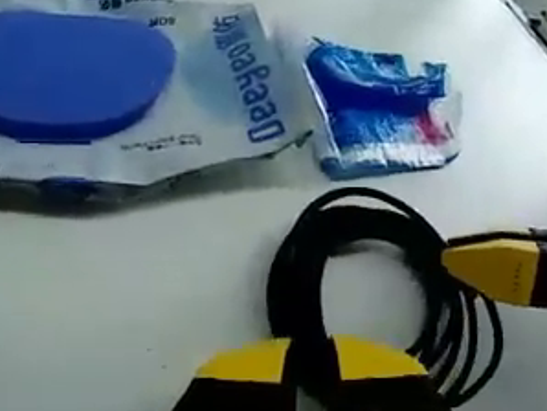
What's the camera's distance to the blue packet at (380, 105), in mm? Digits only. 224
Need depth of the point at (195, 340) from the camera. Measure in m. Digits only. 0.127
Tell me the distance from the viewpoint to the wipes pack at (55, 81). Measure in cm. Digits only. 13.3
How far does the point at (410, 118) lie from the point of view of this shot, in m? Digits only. 0.243
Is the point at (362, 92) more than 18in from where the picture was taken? No.
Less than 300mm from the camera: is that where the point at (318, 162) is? Yes.
